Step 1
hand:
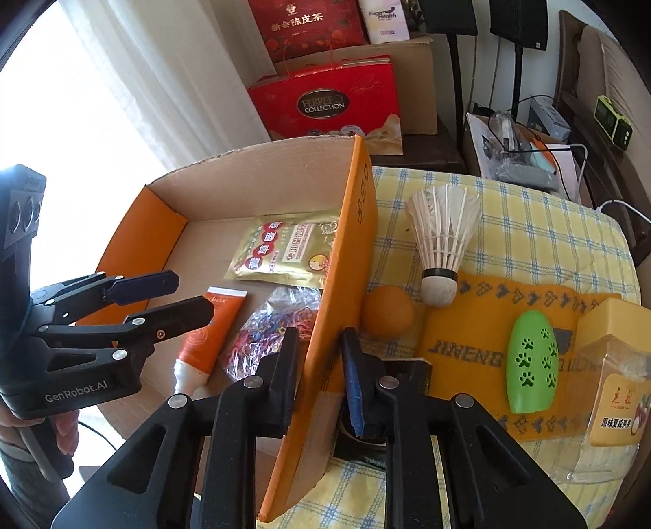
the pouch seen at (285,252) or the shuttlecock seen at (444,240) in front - the shuttlecock
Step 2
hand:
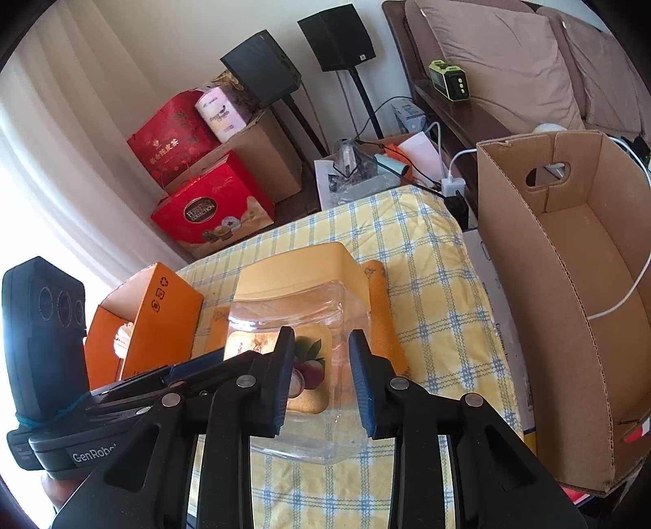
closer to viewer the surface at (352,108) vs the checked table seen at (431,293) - the checked table seen at (431,293)
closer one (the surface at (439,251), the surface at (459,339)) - the surface at (459,339)
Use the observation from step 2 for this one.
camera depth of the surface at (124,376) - 189 millimetres
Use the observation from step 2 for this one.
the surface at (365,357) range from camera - 94 millimetres
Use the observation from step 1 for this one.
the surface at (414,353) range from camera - 166 millimetres
